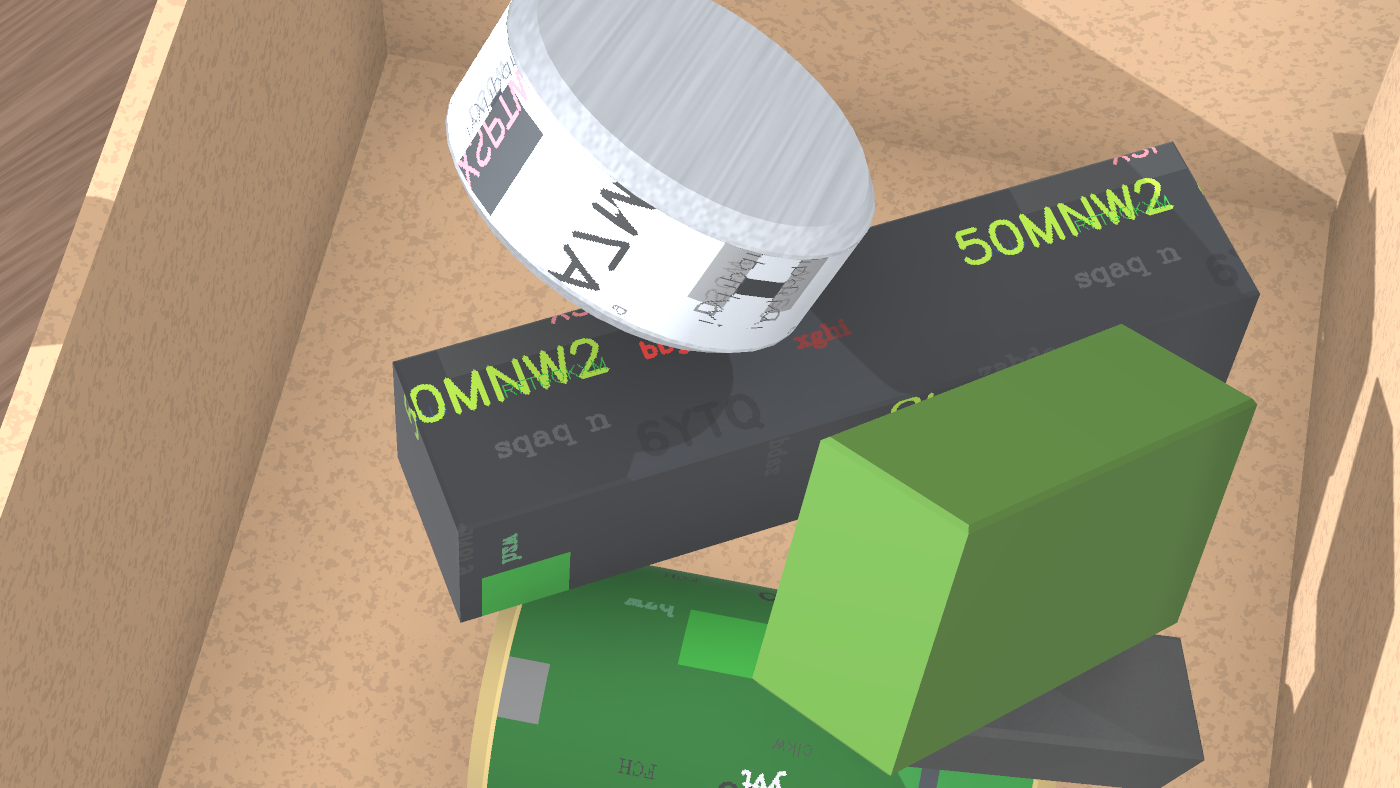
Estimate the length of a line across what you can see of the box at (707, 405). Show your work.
Real span: about 18.4 cm
Opposite edges: (413, 496), (1232, 245)
Span in pixels = sqrt((1232 - 413)^2 + (496 - 245)^2) = 857 px
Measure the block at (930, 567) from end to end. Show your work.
Real span: about 11.2 cm
Opposite edges: (757, 660), (1249, 398)
Span in pixels = sqrt((1249 - 757)^2 + (660 - 398)^2) = 557 px
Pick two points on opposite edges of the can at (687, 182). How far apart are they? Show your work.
Real span: about 8.2 cm
Opposite edges: (490, 36), (825, 285)
Span in pixels = sqrt((825 - 490)^2 + (285 - 36)^2) = 417 px
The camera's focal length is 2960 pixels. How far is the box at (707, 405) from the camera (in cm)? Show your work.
Depth = focal length * real span / span in pixels = 2960 * 18.4 / 857 = 63.6 cm
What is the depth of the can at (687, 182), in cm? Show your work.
Depth = focal length * real span / span in pixels = 2960 * 8.2 / 417 = 58.2 cm
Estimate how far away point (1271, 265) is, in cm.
75.3
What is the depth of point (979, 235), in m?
0.637
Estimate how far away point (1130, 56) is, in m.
0.719
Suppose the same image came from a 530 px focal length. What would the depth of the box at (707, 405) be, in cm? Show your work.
Depth = focal length * real span / span in pixels = 530 * 18.4 / 857 = 11.4 cm
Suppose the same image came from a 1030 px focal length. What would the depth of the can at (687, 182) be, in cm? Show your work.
Depth = focal length * real span / span in pixels = 1030 * 8.2 / 417 = 20.3 cm
